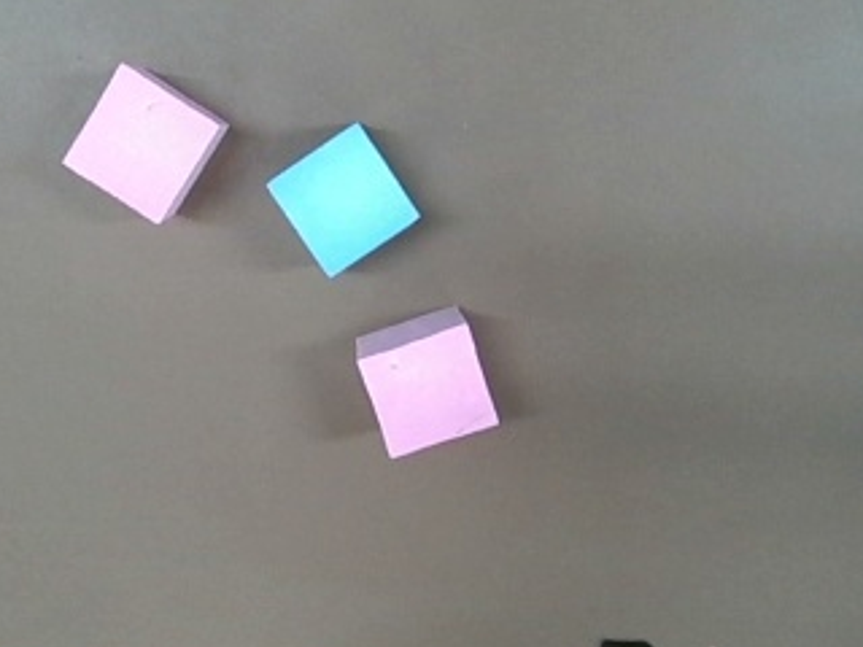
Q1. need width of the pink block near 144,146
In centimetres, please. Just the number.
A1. 6.4

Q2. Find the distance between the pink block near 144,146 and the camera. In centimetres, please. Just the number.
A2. 55.0

